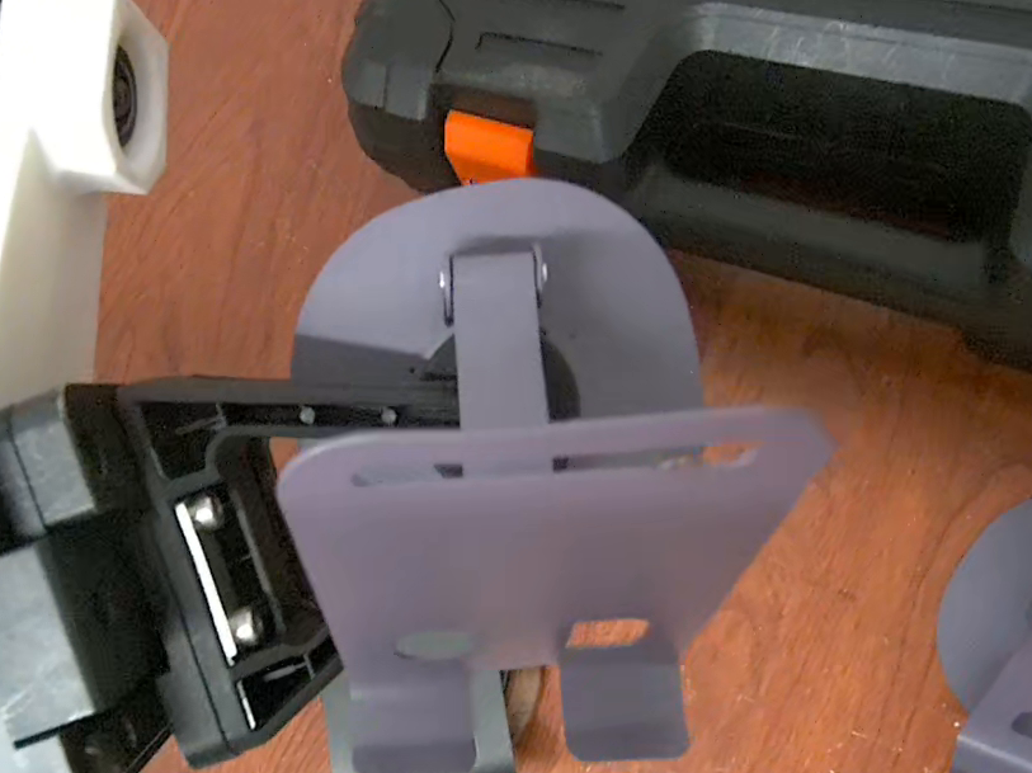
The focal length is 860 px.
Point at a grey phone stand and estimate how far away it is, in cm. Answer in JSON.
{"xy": [458, 287], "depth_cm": 16.4}
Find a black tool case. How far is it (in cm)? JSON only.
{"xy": [992, 45], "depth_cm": 24.1}
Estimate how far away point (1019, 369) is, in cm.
28.3
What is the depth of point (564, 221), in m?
0.176
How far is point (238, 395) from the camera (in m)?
0.164
